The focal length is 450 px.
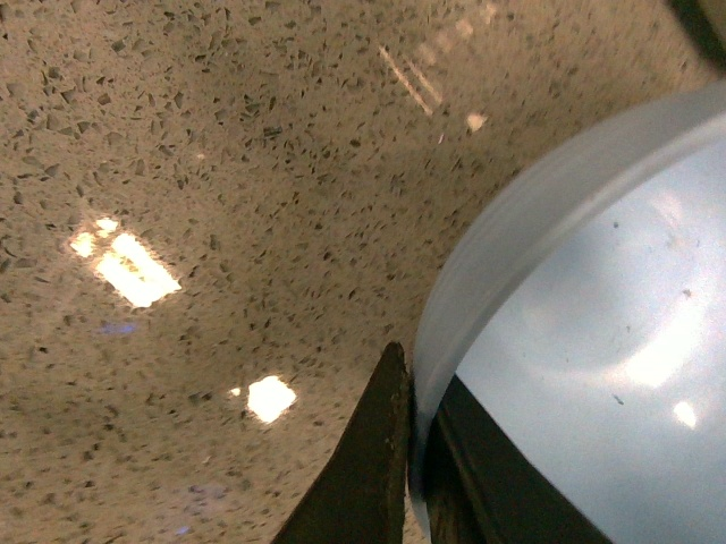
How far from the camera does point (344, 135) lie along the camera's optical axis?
0.401 ft

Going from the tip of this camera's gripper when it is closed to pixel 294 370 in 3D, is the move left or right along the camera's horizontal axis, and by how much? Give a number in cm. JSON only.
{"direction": "left", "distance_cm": 3.0}

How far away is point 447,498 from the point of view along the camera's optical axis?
6.8 cm

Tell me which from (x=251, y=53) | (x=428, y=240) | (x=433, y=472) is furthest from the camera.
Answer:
(x=428, y=240)

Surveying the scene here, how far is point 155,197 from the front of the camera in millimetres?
111

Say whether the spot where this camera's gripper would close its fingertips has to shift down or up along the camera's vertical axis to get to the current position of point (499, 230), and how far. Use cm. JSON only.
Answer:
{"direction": "up", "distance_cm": 2.7}

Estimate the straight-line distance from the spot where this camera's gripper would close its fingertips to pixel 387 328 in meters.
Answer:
0.033

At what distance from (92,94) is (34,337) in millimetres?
59

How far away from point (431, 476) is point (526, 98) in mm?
114

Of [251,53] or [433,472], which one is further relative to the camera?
[251,53]

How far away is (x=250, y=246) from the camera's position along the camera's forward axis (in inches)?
4.70

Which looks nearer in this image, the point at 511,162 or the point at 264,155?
the point at 264,155

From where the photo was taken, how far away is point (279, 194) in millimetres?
119

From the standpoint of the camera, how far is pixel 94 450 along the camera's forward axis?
11.5 centimetres

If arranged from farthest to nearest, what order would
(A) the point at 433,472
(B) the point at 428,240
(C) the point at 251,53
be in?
1. (B) the point at 428,240
2. (C) the point at 251,53
3. (A) the point at 433,472

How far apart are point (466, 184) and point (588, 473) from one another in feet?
0.305

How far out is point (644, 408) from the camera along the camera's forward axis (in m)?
0.140

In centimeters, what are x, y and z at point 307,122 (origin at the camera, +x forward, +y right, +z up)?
(11.9, -1.4, 4.1)

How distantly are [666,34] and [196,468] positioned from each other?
7.87 inches

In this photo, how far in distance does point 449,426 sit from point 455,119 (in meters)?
0.092

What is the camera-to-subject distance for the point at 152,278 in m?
0.113

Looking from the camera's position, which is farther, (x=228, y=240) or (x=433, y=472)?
(x=228, y=240)

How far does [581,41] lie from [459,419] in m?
0.128

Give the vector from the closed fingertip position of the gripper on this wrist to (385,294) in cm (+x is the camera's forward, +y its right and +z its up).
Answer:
(3.1, -0.4, 1.4)

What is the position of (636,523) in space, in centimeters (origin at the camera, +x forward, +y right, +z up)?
(12.9, 7.9, -7.0)

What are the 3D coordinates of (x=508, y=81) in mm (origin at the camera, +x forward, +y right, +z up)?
(134, 44, 59)

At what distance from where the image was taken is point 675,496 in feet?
0.434
